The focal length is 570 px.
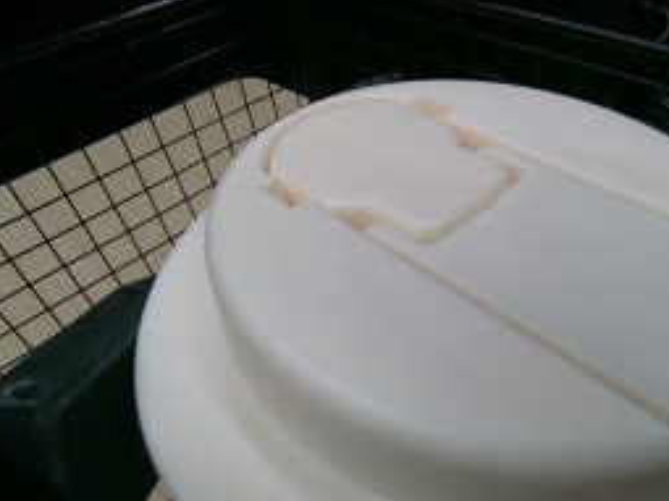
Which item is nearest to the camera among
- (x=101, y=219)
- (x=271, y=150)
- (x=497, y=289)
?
(x=497, y=289)

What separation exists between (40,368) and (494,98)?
7.5cm

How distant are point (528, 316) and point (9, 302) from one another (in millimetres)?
368

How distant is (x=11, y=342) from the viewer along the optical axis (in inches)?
13.18

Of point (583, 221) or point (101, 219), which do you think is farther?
point (101, 219)

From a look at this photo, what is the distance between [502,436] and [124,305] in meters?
0.056

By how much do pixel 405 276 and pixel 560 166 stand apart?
0.032 meters

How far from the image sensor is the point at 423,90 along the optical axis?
94 mm

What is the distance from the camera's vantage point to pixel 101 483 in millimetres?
72

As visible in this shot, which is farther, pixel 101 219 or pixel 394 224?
pixel 101 219

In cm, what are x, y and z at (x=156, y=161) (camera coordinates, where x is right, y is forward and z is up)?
(-13.3, 45.1, 6.8)

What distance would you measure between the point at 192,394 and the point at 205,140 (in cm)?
41.9

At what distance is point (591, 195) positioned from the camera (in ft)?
0.236

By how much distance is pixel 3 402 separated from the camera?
65 millimetres

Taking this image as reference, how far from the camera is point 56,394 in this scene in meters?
0.066

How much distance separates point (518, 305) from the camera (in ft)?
0.193

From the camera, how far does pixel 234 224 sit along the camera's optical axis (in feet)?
0.232

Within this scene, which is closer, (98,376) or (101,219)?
(98,376)

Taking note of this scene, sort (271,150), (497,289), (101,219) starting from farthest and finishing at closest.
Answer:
1. (101,219)
2. (271,150)
3. (497,289)

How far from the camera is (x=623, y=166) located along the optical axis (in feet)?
0.251

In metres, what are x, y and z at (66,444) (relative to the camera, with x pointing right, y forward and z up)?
(-0.029, 0.066, -0.021)

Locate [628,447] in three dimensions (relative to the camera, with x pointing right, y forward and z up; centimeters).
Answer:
(2.6, 4.7, -1.7)
